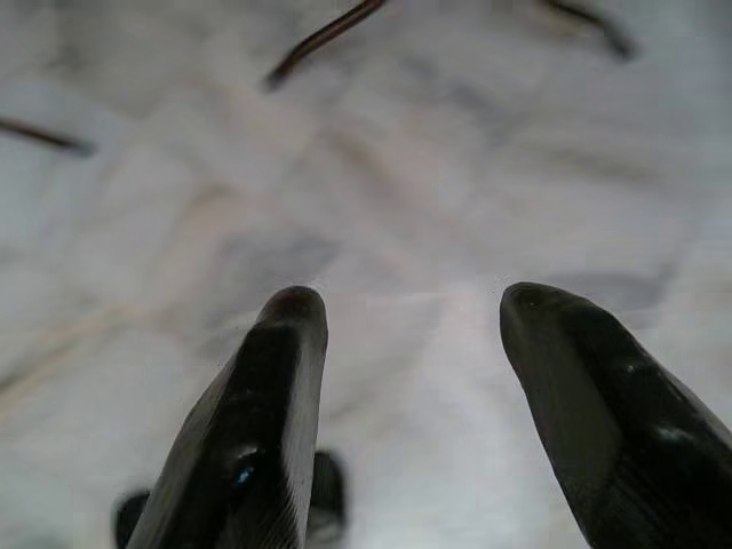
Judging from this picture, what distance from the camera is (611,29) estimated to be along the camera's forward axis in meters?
0.772

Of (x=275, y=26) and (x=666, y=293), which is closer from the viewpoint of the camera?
(x=666, y=293)

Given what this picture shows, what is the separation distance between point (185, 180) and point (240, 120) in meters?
0.144

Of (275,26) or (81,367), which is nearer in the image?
(81,367)

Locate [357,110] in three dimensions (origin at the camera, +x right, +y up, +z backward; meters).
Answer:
(-0.018, 0.284, -0.821)

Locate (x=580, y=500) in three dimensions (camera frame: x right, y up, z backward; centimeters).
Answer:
(3.4, -3.6, -7.3)

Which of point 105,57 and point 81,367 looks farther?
point 105,57

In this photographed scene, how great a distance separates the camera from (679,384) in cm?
6.3

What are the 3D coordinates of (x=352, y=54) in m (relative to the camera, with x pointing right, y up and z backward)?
(-0.027, 0.397, -0.847)

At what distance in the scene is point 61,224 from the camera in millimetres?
796

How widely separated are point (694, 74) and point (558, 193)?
342 mm

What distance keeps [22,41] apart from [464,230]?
35.70 inches

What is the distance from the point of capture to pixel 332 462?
0.645 m

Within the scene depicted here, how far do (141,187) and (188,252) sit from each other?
0.149 metres

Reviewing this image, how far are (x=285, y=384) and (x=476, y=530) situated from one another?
0.667 metres

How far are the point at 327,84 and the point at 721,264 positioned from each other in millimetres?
747

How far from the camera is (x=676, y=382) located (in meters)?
0.063

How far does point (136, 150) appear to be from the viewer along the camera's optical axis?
817 millimetres

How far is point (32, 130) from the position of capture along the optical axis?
750 mm

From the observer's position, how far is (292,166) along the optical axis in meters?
0.803

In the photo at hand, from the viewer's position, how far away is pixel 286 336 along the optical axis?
0.236 ft
